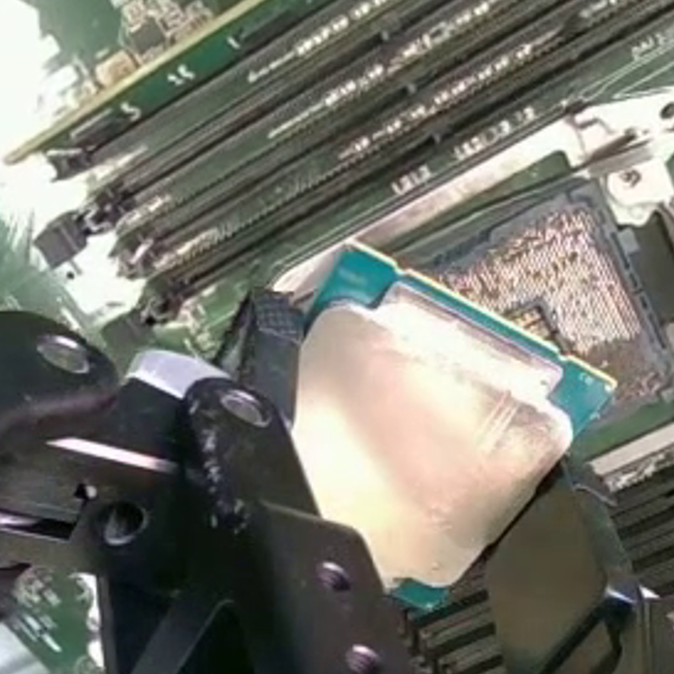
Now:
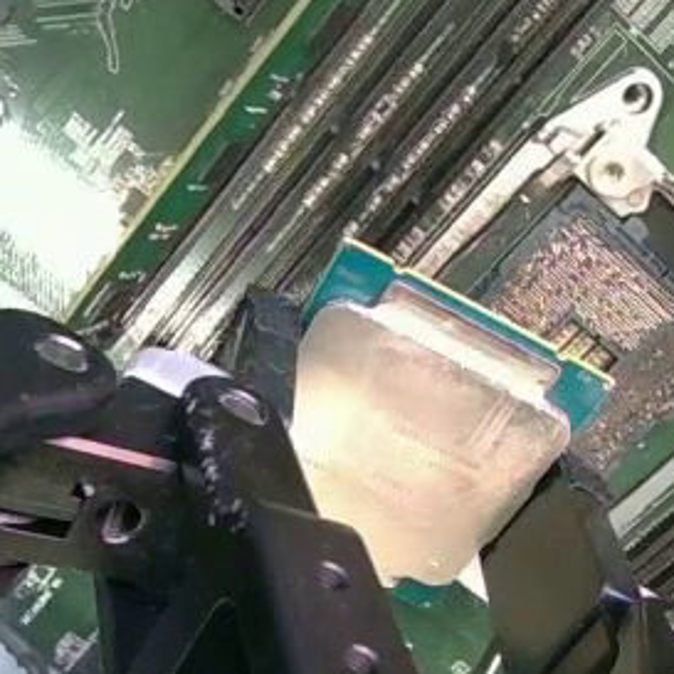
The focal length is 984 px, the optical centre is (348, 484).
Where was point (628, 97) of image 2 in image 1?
[665, 112]
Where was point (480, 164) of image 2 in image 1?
[507, 125]
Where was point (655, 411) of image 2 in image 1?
hidden
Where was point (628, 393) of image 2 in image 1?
hidden
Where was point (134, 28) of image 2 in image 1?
out of view
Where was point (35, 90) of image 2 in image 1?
out of view
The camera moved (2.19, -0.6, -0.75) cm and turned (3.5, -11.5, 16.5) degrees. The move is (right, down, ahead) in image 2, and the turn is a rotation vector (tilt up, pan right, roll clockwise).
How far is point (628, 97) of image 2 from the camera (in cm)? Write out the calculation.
In image 1: (665, 112)
Lens distortion: small
Corrected for the turn = (665, 112) rotated by (-3.5, 11.5, -16.5) degrees = (765, 46)
Shift in x = 765 − 628 = 137 px
Pixels from centre = 765 − 348 = 417 px
Depth = (focal length × move right − pixels from centre × move ahead) / shift = (984 × 2.19 − 417 × (-0.75)) / 137 = (2154.96 − (-312.75)) / 137 = 2467.71 / 137 = 18.0 cm
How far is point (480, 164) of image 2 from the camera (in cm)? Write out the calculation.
In image 1: (507, 125)
Lens distortion: small
Corrected for the turn = (507, 125) rotated by (-3.5, 11.5, -16.5) degrees = (605, 118)
Shift in x = 605 − 480 = 125 px
Pixels from centre = 605 − 348 = 257 px
Depth = (focal length × move right − pixels from centre × move ahead) / shift = (984 × 2.19 − 257 × (-0.75)) / 125 = (2154.96 − (-192.75)) / 125 = 2347.71 / 125 = 18.8 cm
